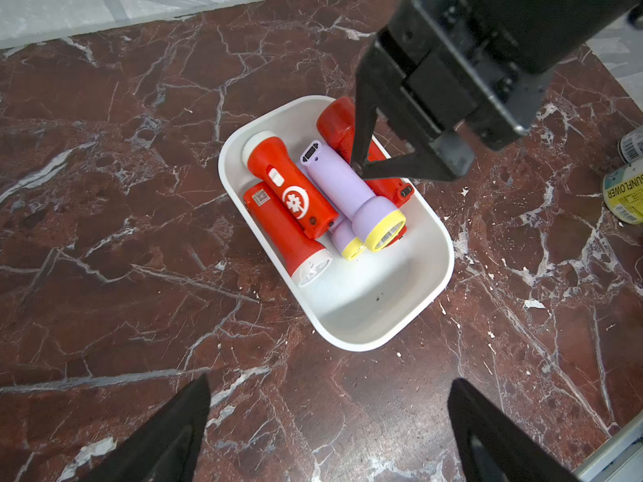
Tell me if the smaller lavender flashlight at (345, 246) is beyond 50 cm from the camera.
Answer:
no
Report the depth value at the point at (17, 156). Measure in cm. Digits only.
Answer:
31.6
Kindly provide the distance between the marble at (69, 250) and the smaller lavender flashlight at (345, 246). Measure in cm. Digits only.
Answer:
29.3
